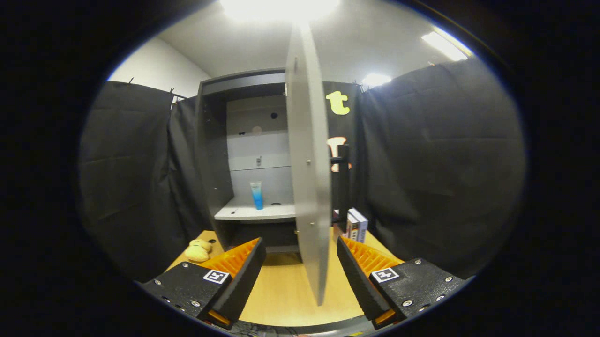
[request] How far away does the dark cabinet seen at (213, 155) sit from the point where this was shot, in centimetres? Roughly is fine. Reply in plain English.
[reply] The depth of the dark cabinet seen at (213, 155) is 57 centimetres.
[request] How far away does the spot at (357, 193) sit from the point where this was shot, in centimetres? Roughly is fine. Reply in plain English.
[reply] The depth of the spot at (357, 193) is 120 centimetres.
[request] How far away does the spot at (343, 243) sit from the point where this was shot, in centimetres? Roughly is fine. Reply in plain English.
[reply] The depth of the spot at (343, 243) is 13 centimetres.
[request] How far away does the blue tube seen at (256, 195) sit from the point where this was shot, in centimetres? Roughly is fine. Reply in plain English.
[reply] The depth of the blue tube seen at (256, 195) is 58 centimetres.
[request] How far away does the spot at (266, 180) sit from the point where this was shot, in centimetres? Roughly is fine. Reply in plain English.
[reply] The depth of the spot at (266, 180) is 78 centimetres.
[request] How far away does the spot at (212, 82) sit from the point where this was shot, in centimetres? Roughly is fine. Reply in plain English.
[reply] The depth of the spot at (212, 82) is 39 centimetres.
